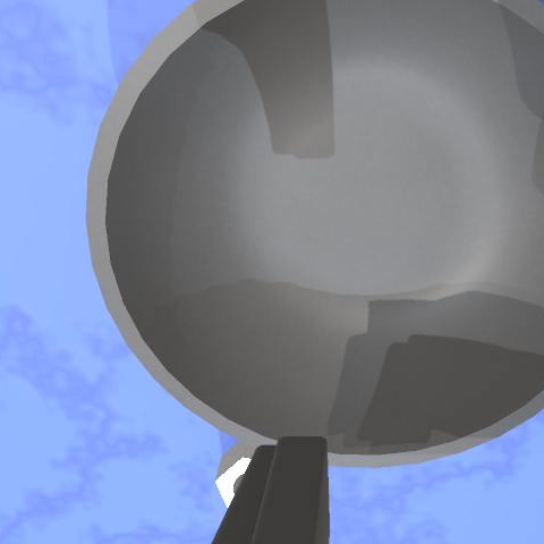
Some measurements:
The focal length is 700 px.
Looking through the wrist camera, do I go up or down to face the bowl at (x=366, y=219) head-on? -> up
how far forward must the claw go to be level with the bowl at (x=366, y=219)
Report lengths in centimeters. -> about 4 cm
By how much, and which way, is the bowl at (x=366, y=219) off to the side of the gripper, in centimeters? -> left 1 cm
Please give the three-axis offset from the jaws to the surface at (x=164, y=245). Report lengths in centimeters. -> left 5 cm, then up 3 cm, then forward 3 cm
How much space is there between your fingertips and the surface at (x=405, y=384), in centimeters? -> about 3 cm
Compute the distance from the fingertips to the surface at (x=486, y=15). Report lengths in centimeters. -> about 7 cm
